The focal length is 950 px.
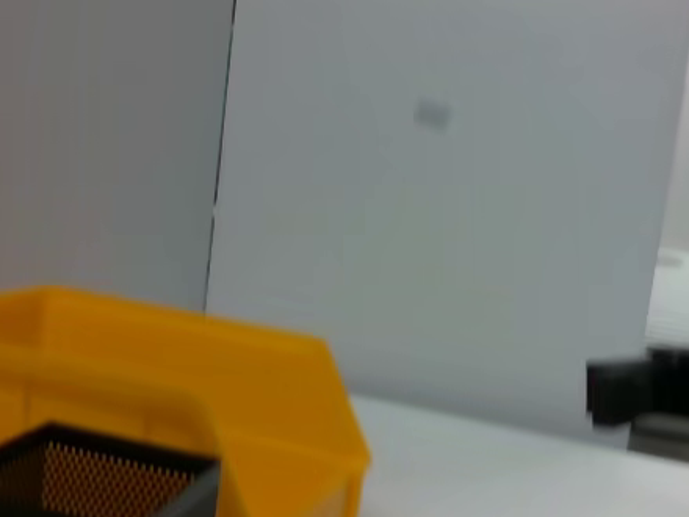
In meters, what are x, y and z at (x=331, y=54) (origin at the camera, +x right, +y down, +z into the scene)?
(-0.012, -0.189, 0.883)

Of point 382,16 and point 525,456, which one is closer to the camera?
point 525,456

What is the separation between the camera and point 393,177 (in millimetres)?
878

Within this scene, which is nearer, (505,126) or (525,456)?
(525,456)

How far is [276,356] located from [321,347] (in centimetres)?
2.6

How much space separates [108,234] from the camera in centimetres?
74.7

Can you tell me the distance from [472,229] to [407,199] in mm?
64

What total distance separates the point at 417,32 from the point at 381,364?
0.31 meters

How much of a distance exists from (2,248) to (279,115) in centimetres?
34.4

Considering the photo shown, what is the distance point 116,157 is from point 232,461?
1.043ft

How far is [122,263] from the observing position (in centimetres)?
77.5

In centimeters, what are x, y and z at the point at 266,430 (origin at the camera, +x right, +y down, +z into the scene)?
(-4.2, 9.4, 52.0)

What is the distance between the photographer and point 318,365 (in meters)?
0.51

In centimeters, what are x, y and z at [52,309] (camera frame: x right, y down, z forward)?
(-17.3, 3.0, 56.1)

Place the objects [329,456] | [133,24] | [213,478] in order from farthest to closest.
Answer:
[133,24] > [329,456] > [213,478]

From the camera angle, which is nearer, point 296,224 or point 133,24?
point 133,24

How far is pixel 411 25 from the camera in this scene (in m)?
0.86

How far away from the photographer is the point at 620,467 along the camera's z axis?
76.7cm

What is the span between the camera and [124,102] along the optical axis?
74.4 centimetres

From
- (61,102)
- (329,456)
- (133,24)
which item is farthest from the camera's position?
(133,24)

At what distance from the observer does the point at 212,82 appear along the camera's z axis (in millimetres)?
880

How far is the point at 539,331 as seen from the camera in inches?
33.72

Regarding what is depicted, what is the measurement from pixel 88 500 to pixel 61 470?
0.050 ft
